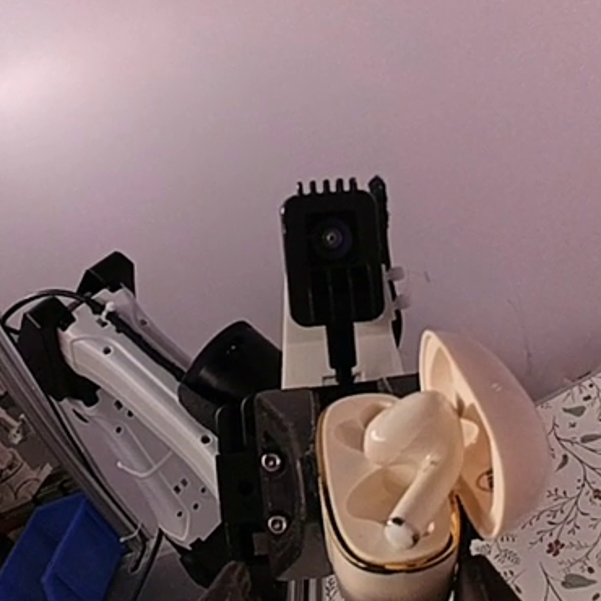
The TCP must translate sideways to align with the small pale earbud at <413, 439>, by 0.010 metres right.
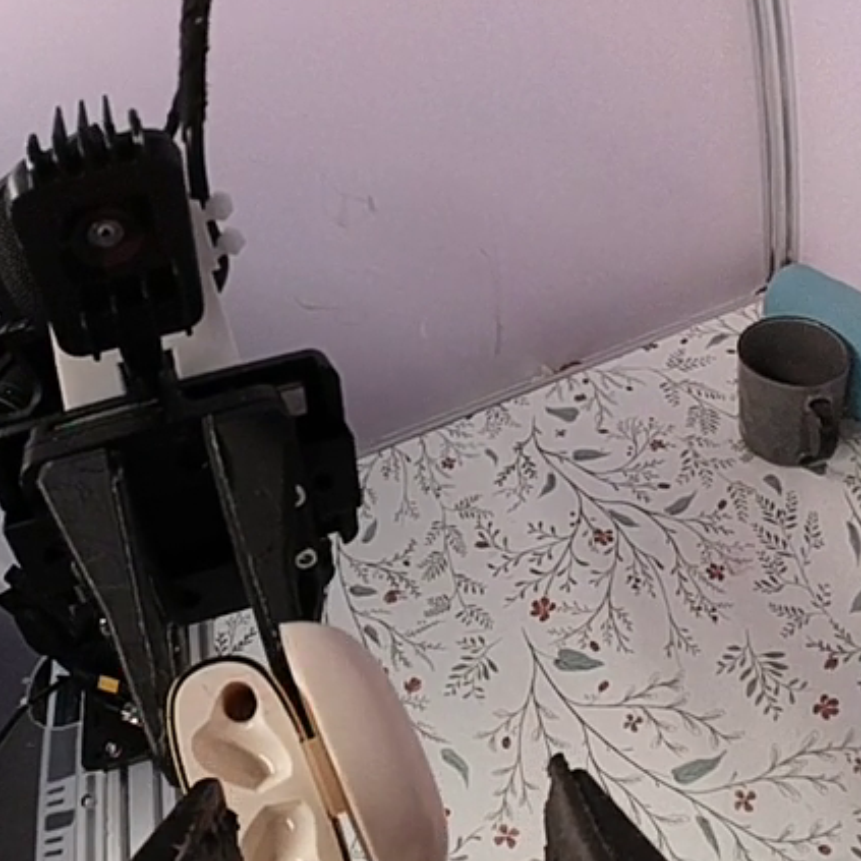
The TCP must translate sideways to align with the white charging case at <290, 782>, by 0.017 metres left.
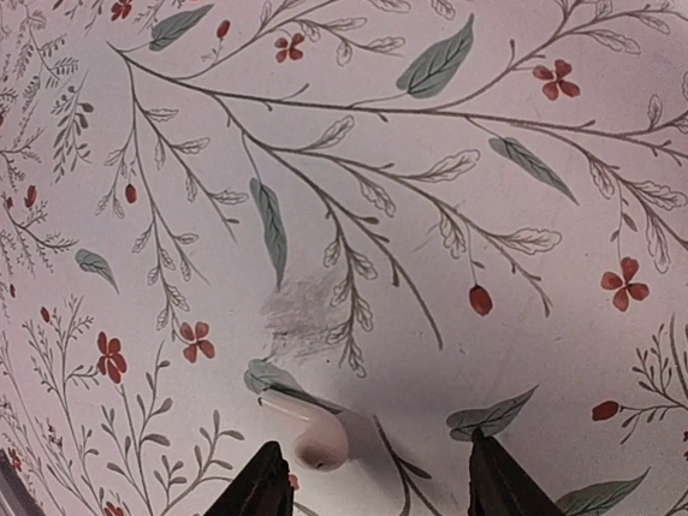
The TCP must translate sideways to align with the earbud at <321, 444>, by 0.017 metres left.
